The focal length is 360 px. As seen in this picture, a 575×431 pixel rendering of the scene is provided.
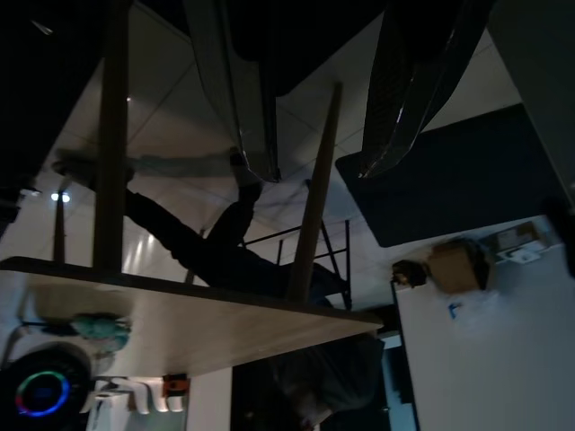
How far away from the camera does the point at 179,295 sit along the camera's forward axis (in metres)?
0.50

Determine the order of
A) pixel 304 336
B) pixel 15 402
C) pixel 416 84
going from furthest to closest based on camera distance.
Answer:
pixel 304 336
pixel 15 402
pixel 416 84

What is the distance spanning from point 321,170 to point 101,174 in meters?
0.50

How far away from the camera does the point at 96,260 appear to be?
56.7 centimetres

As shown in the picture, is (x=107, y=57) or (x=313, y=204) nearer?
(x=107, y=57)

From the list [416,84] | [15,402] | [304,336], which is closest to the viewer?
[416,84]

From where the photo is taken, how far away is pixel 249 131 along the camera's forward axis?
0.08 m

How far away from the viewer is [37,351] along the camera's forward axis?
1.836 feet

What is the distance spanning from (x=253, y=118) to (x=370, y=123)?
37 millimetres

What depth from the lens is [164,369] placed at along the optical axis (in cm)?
113.2

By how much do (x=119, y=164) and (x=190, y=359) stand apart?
0.61m

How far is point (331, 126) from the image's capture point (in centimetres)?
96.9

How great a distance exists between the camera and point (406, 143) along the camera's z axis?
8.4 cm

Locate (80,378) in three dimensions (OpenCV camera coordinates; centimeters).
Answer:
(-33.5, 25.5, 57.5)

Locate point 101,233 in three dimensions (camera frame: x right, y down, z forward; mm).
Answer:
(-297, 20, 569)

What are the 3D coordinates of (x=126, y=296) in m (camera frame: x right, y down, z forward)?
(-0.218, 0.102, 0.484)

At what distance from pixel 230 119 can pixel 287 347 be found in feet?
3.03

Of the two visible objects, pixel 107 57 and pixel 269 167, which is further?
pixel 107 57

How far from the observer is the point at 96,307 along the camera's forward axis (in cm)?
50.6

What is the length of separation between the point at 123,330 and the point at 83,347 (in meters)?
0.08

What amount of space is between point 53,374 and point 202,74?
64.3 cm

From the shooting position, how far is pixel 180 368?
113.8 cm

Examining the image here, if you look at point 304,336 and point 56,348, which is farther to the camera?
point 304,336
